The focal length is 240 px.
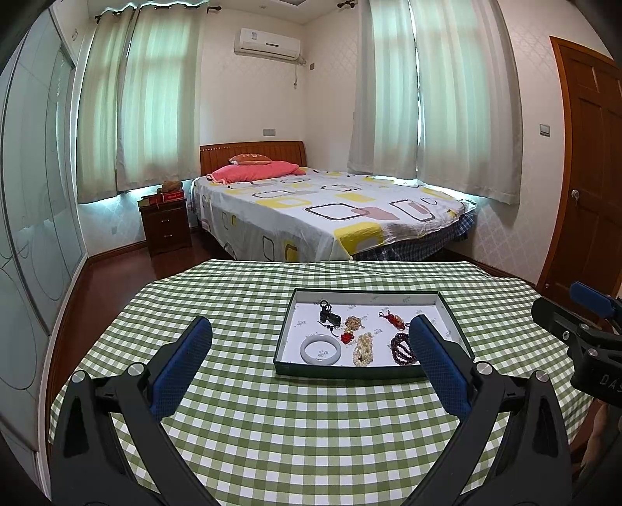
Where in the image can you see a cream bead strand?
(363, 348)

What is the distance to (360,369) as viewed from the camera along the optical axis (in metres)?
0.317

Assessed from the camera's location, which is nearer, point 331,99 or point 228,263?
point 228,263

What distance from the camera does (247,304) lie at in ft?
1.697

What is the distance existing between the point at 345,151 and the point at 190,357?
8.871 ft

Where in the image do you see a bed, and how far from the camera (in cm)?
[331, 206], 106.4 cm

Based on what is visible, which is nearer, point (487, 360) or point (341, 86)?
point (487, 360)

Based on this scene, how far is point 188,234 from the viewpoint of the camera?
81.55 inches

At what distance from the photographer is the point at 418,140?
1761mm

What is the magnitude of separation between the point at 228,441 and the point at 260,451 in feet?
0.148

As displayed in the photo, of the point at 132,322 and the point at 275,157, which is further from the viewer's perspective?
the point at 275,157

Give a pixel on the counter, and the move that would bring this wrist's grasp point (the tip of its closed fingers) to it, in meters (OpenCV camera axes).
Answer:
[271,447], offset (-0.050, 0.213, 0.095)

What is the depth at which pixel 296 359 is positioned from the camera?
37.1cm

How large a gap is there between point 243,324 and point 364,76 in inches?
95.30

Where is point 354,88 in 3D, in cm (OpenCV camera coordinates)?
(45.5, -173.1, 210.6)

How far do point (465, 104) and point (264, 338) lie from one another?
193.7 centimetres

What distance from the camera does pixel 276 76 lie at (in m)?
2.425

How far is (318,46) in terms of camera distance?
224.9 centimetres

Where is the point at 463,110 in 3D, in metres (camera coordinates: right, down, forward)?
(1.132, -1.048, 1.290)

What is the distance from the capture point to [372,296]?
507 millimetres

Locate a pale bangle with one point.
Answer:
[320, 350]
